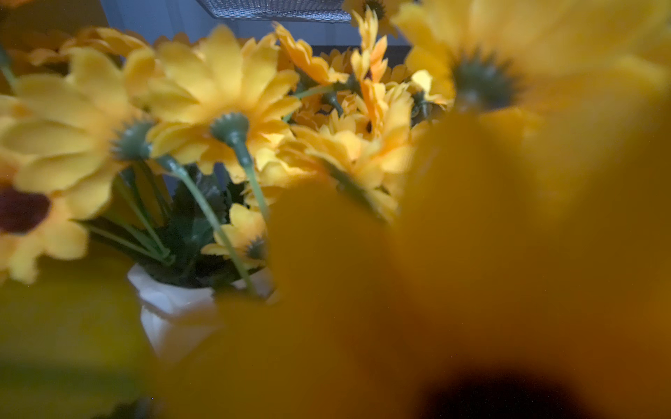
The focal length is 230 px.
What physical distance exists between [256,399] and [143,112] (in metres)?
0.08

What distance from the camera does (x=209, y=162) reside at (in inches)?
3.12

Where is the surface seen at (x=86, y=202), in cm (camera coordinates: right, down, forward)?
(-7.7, -0.2, 7.3)

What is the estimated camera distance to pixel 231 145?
0.08 metres

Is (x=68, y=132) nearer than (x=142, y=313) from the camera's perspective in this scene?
Yes

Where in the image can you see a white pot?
(171,311)

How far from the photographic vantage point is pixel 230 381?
47 mm

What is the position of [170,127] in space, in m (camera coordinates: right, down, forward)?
(-0.050, -0.023, 0.071)

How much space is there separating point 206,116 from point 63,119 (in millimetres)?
37

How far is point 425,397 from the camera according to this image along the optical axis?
61 mm

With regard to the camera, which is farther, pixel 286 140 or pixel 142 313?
pixel 142 313

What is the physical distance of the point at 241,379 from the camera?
47 mm

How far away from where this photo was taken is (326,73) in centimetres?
9.3

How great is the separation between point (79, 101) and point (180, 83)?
2.7cm

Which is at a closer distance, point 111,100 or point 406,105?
point 111,100

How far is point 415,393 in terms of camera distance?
0.06 meters

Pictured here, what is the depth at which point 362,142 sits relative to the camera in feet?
0.29

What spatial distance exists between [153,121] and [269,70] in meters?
0.04
